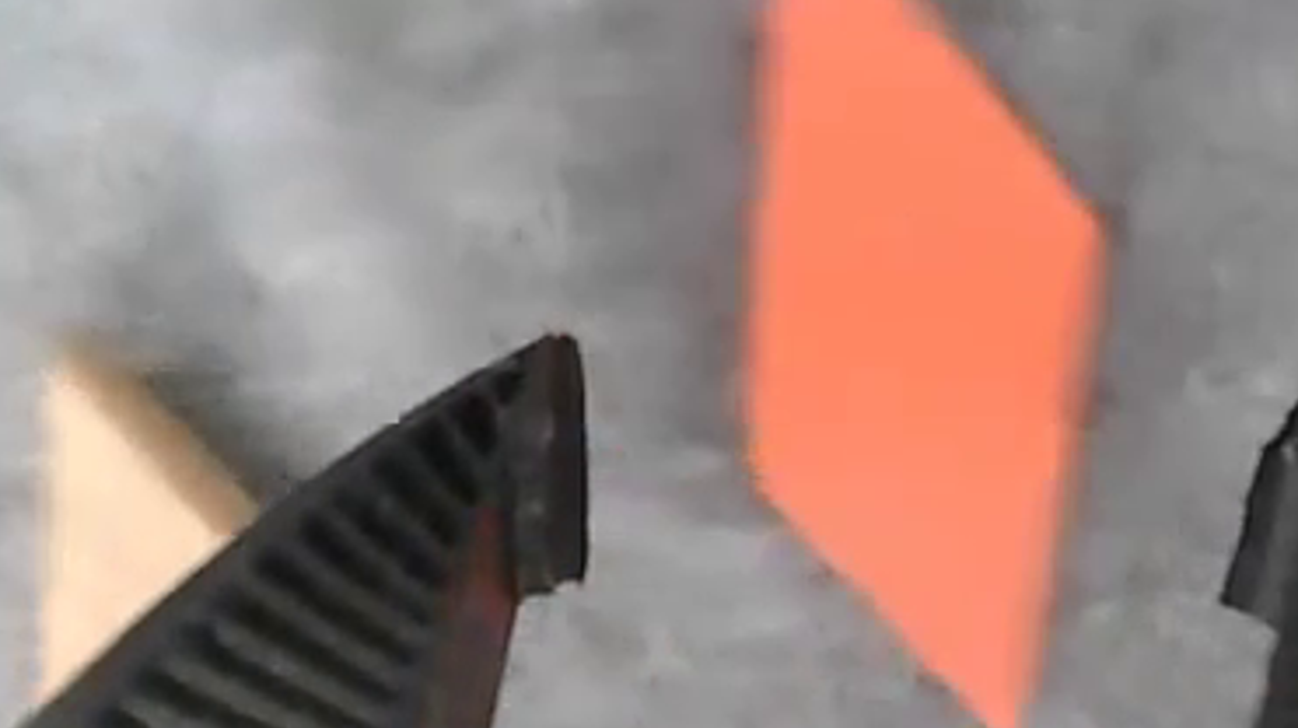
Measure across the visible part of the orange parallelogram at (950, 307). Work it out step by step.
Physical size ~ 3.1 cm
Edge pixels: (742, 294), (1101, 317)
Size in pixels = sqrt((1101 - 742)**2 + (317 - 294)**2) = 360 px
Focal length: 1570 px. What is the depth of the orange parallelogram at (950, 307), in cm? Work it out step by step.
Depth = focal length * physical size / size in pixels = 1570 * 3.1 / 360 = 13.5 cm
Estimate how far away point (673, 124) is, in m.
0.132
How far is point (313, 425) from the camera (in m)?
0.139
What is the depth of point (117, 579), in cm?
13.4
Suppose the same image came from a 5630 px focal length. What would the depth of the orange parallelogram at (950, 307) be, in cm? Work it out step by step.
Depth = focal length * physical size / size in pixels = 5630 * 3.1 / 360 = 48.5 cm
